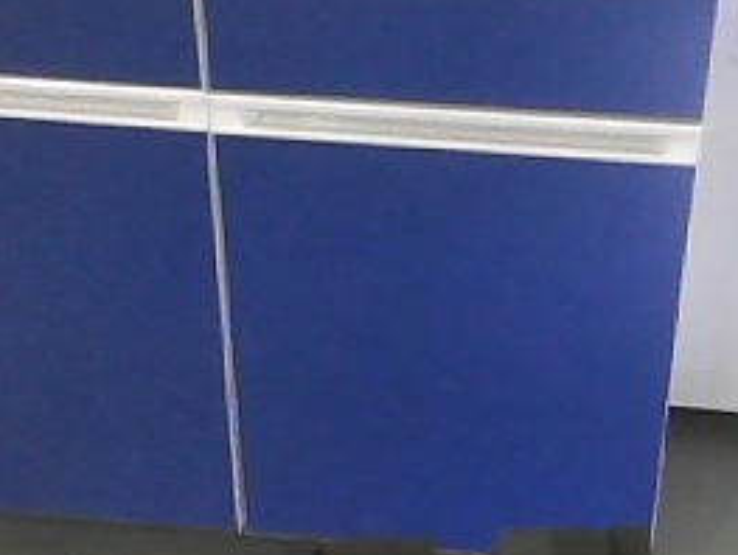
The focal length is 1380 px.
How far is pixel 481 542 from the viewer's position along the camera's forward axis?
4.189 ft

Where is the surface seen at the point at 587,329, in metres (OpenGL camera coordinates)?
(0.183, -0.043, -1.141)

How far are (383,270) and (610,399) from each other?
8.92 inches

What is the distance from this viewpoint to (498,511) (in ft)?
4.12

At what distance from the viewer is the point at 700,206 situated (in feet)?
4.71

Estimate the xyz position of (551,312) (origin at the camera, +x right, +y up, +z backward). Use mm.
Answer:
(152, -29, -1138)

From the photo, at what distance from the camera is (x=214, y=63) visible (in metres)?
1.08

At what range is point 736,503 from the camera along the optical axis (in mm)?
1454

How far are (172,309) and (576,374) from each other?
35.1cm

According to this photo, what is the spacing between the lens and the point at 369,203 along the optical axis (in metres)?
1.12

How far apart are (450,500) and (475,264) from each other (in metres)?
0.25

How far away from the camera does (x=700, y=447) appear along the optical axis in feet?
5.03

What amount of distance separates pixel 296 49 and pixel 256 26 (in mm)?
34

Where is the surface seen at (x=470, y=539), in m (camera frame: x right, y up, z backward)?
(0.094, -0.244, -1.278)

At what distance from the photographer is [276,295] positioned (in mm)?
1176

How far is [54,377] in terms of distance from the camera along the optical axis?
1.26 m

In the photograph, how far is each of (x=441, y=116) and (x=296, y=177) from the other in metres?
0.13

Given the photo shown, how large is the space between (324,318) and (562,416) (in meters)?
0.22
